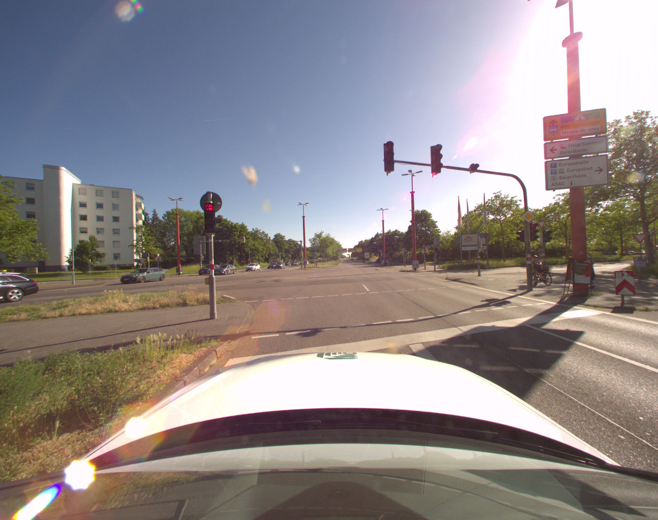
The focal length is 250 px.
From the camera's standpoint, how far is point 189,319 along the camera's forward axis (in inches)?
269

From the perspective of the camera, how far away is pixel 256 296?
11.2 m

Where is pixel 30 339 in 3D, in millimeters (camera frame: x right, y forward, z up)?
(-6674, 5416, -1762)

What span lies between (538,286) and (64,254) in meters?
72.8

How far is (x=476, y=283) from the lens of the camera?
14406 millimetres

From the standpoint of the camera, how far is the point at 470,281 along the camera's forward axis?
15.2m

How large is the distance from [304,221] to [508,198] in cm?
3346

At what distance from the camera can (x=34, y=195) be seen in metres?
49.2

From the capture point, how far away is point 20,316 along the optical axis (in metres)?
7.76

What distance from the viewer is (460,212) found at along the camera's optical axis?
34.6m

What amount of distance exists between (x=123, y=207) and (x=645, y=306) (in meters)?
76.4

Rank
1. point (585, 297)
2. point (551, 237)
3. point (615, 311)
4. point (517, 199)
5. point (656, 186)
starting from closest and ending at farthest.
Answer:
point (615, 311) → point (585, 297) → point (551, 237) → point (656, 186) → point (517, 199)

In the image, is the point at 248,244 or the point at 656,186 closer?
the point at 656,186

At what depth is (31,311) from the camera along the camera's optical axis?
8.43 meters

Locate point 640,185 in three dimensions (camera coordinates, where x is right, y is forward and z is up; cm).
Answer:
(2857, 2295, 673)

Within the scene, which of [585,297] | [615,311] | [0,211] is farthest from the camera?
[0,211]

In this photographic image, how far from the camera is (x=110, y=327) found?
6159 mm

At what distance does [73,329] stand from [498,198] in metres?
44.5

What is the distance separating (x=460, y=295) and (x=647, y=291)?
776cm

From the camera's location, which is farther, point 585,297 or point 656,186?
point 656,186

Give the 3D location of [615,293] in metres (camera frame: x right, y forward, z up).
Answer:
(8.97, 7.82, -1.08)

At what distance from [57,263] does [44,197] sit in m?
14.3

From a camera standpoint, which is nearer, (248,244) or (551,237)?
(551,237)
